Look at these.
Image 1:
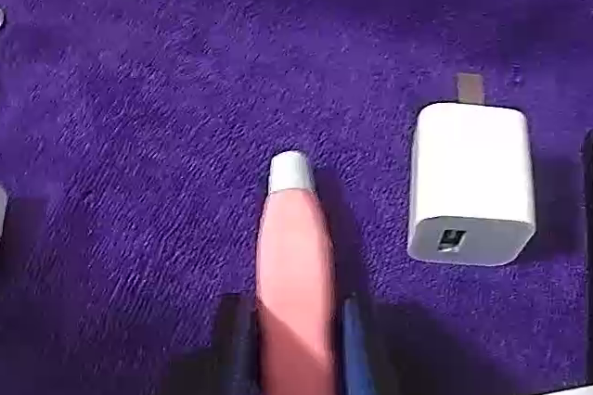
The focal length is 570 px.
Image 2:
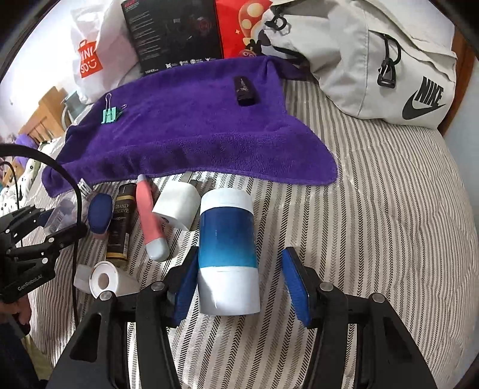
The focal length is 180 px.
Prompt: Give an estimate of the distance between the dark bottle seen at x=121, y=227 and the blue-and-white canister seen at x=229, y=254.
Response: 4.2 in

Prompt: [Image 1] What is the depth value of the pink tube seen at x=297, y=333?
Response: 4.6 in

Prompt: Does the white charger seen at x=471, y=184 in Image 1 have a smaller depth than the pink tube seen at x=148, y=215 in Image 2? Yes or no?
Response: yes

